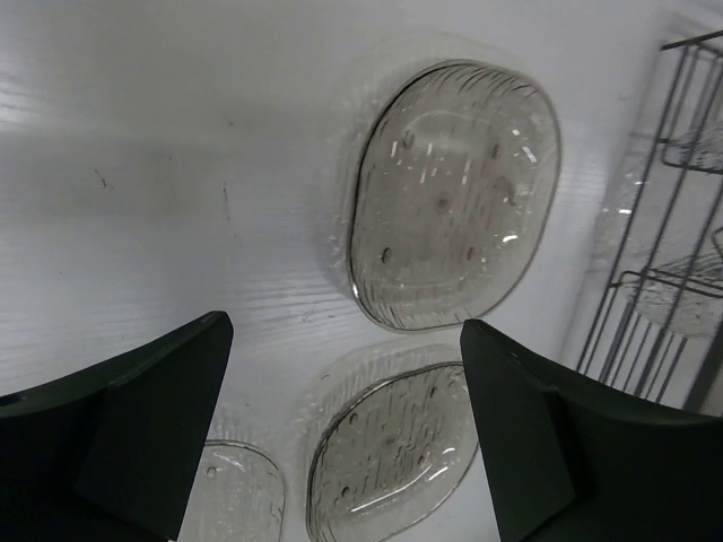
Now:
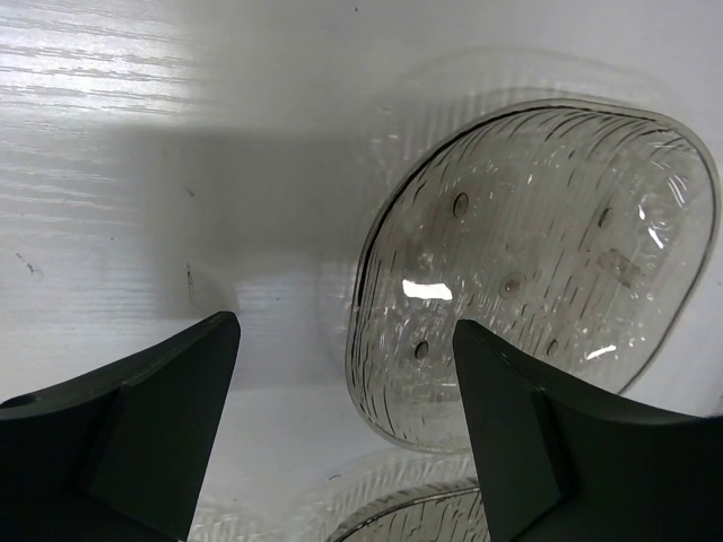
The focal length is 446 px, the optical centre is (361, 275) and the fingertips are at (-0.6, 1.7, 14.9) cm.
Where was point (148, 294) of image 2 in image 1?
[195, 205]
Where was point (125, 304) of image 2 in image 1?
[177, 213]
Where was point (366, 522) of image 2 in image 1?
[349, 419]
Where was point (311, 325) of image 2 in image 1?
[311, 234]
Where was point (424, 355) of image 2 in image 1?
[388, 259]
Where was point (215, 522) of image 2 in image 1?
[231, 428]
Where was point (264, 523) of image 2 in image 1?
[270, 427]
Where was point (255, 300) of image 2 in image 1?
[272, 213]
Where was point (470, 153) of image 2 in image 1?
[414, 101]
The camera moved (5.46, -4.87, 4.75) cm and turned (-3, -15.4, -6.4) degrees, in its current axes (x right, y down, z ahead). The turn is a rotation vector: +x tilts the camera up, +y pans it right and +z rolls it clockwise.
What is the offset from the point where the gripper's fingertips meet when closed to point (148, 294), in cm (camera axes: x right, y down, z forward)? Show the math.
Same point in image 1: (195, 205)
Lens distortion: small
With the camera's turn undone = (195, 205) rotated by (3, 15.4, 6.4) degrees = (330, 175)
Parallax in x = 330 - 148 = 182 px
Pixels from centre = 330 - 361 = -31 px
Depth = (focal length * move right - pixels from centre * move ahead) / parallax = (446 * 5.46 - (-31) * 4.75) / 182 = (2435.16 - (-147.25)) / 182 = 2582.41 / 182 = 14.2 cm
Right of the camera = (x - centre x) * depth / focal length = (148 - 361) * 14.2 / 446 = -6.8 cm
Down from the camera = (y - centre y) * depth / focal length = (294 - 275) * 14.2 / 446 = 0.6 cm
Offset = (right, down, depth) - fingertips = (-6.8, 0.6, 14.2) - (-0.6, 1.7, 14.9) = (-6.2, -1.1, -0.7) cm
Between the fingers? no
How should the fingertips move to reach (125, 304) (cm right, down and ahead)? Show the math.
Same point in image 1: (177, 213)
Lens distortion: small
With the camera's turn undone = (177, 213) rotated by (3, 15.4, 6.4) degrees = (313, 181)
Parallax in x = 313 - 125 = 188 px
Pixels from centre = 313 - 361 = -48 px
Depth = (focal length * move right - pixels from centre * move ahead) / parallax = (446 * 5.46 - (-48) * 4.75) / 188 = (2435.16 - (-228)) / 188 = 2663.16 / 188 = 14.2 cm
Right of the camera = (x - centre x) * depth / focal length = (125 - 361) * 14.2 / 446 = -7.5 cm
Down from the camera = (y - centre y) * depth / focal length = (304 - 275) * 14.2 / 446 = 0.9 cm
Offset = (right, down, depth) - fingertips = (-7.5, 0.9, 14.2) - (-0.6, 1.7, 14.9) = (-6.9, -0.8, -0.7) cm
Between the fingers? no
